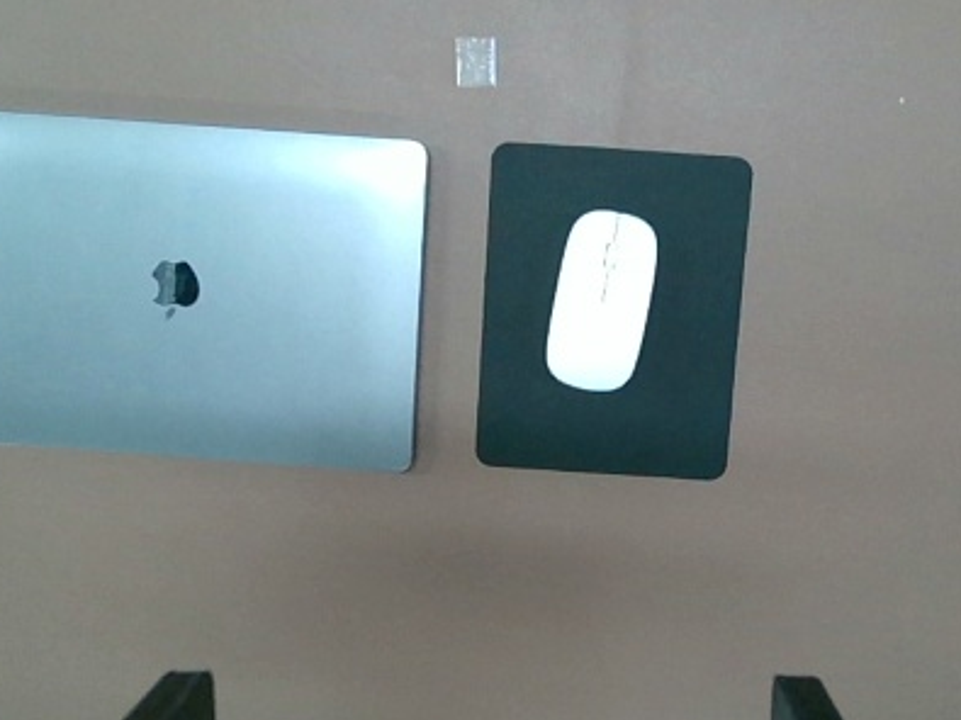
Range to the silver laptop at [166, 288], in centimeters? Roughly 59.3 cm from the viewpoint.
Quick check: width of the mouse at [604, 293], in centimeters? 6.0 cm, roughly.
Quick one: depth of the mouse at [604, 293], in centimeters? Its depth is about 60.1 cm.
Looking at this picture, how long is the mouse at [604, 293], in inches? Best guess, 4.5 in.
